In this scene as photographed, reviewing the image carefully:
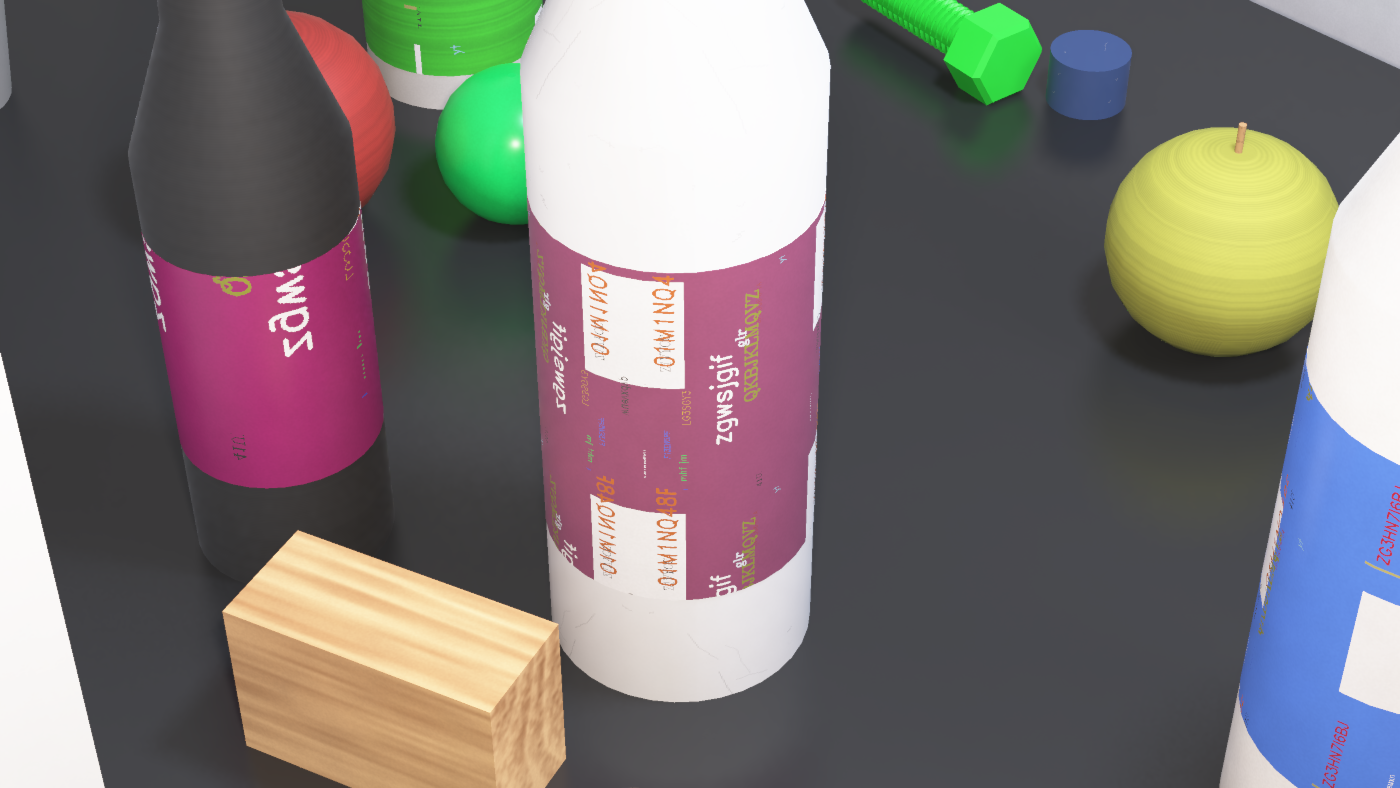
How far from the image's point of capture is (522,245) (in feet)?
2.762

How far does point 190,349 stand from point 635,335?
141 millimetres

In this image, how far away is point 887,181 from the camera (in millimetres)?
873

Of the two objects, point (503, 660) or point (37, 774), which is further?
point (503, 660)

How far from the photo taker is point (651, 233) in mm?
569

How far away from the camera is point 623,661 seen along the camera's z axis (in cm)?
66.5

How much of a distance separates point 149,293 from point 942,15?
321mm

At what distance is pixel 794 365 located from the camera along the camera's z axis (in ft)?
2.012

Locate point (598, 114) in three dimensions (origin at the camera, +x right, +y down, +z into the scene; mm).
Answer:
(-24, -65, 555)

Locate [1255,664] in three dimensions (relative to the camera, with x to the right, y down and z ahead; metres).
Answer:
(0.140, 0.068, 0.597)

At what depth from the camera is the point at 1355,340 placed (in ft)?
1.695

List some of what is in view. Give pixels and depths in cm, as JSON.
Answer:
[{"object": "block", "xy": [393, 675], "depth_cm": 60.7}]

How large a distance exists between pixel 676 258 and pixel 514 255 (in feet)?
0.890

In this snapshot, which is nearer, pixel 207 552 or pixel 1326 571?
pixel 1326 571

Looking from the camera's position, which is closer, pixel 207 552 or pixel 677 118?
pixel 677 118

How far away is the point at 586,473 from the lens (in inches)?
24.72

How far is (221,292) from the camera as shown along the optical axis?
2.091ft

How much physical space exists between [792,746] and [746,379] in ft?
0.381
